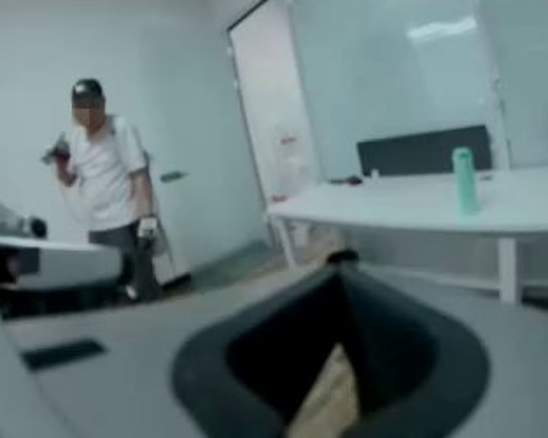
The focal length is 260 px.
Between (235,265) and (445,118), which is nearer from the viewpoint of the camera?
(445,118)

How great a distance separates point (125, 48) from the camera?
196.9cm

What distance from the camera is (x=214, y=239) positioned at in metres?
2.634

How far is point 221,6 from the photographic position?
2.255 meters

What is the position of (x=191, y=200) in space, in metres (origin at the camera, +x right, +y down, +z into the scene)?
(-0.756, -0.149, 2.479)

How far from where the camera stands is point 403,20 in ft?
3.376

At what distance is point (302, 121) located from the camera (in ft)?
6.641

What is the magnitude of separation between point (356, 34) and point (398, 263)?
62.47 inches

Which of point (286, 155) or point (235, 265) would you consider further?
point (235, 265)

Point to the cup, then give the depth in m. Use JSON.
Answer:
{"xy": [466, 183], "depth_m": 0.704}

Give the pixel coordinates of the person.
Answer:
[105, 179]

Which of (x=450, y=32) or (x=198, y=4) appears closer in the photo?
(x=450, y=32)

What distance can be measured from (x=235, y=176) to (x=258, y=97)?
81.9 cm

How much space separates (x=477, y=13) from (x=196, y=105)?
7.793ft

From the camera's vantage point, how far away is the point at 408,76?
3.793ft

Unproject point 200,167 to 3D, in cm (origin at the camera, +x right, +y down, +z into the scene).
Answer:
(-69.9, -46.0, 248.3)

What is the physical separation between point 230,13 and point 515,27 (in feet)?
8.349

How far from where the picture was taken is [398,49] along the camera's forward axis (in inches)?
44.58

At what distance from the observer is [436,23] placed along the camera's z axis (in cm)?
90.5
